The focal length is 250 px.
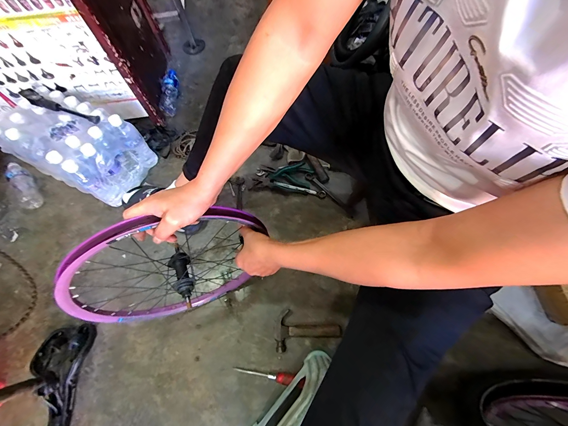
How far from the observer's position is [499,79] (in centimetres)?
16.1

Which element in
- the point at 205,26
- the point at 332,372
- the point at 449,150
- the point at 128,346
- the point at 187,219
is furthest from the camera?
the point at 205,26

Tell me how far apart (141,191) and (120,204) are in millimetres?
135

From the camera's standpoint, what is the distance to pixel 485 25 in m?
0.17

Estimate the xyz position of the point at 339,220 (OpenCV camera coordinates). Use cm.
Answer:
(18.1, 2.4, 82.4)

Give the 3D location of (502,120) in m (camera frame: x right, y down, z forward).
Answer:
(0.152, -0.065, 0.176)

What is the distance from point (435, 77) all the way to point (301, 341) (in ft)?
2.19

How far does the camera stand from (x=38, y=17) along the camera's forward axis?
66.3 cm

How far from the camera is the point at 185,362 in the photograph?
2.221 feet

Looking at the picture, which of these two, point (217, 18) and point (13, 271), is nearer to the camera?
point (13, 271)

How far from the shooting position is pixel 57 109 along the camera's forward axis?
0.75 metres

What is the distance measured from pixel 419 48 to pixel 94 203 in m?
1.03

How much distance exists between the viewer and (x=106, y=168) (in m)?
0.75

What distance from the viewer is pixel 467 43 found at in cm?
18.9

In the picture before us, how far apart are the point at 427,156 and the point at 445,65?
0.11 metres

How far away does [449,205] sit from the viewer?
0.34 meters

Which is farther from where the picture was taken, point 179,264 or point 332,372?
point 179,264

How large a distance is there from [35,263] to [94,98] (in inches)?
22.96

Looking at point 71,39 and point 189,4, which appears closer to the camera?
point 71,39

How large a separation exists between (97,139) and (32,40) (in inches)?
12.58

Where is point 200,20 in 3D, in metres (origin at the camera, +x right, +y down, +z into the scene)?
(-0.423, -0.979, 1.284)

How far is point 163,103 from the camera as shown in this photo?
99.9 centimetres

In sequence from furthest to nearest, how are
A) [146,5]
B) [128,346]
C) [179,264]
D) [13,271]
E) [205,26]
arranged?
[205,26]
[146,5]
[13,271]
[128,346]
[179,264]
